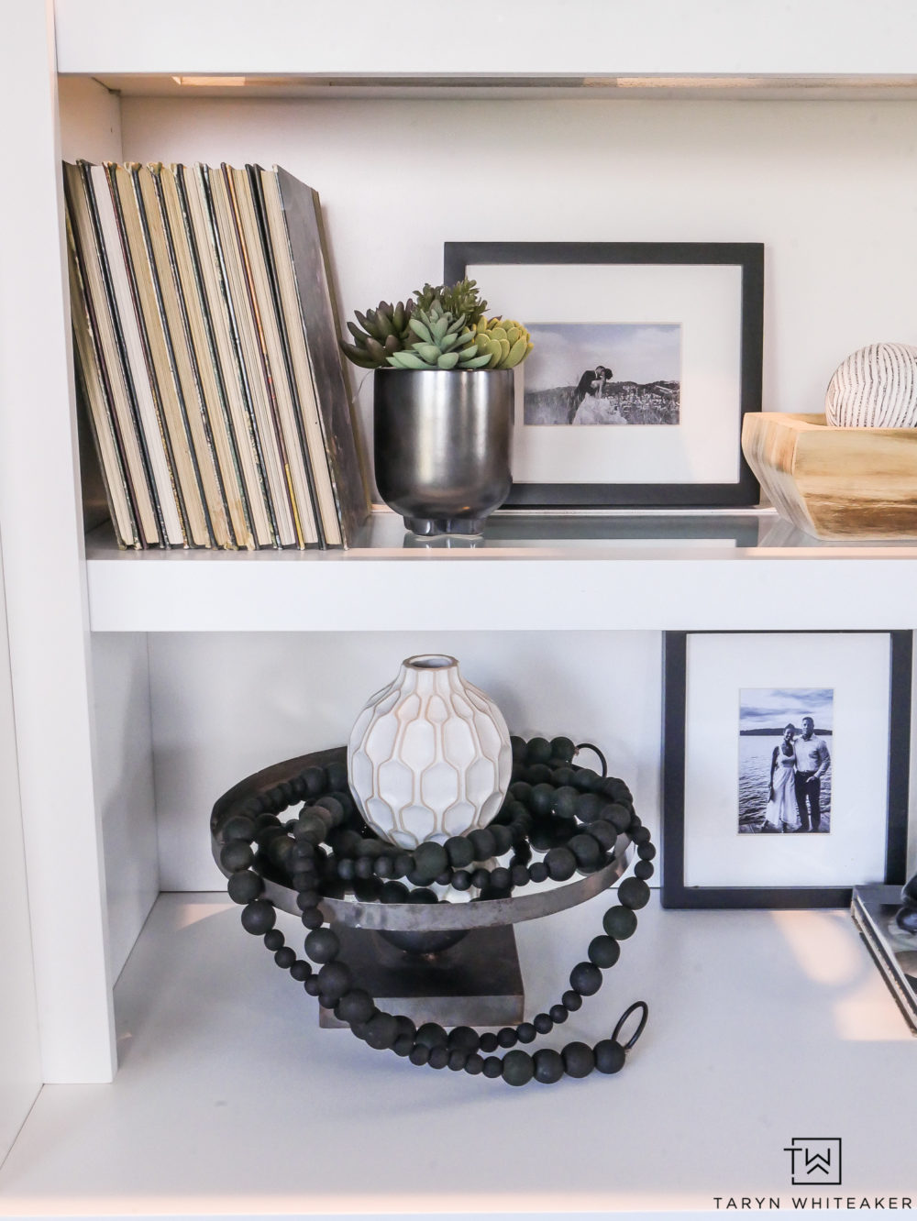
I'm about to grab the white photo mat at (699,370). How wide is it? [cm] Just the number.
25
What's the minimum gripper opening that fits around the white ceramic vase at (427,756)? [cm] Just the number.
13
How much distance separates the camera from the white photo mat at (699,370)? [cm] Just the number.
151
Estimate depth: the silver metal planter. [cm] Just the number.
131
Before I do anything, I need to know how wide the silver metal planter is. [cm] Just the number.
10
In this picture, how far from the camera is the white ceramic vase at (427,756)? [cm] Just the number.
136
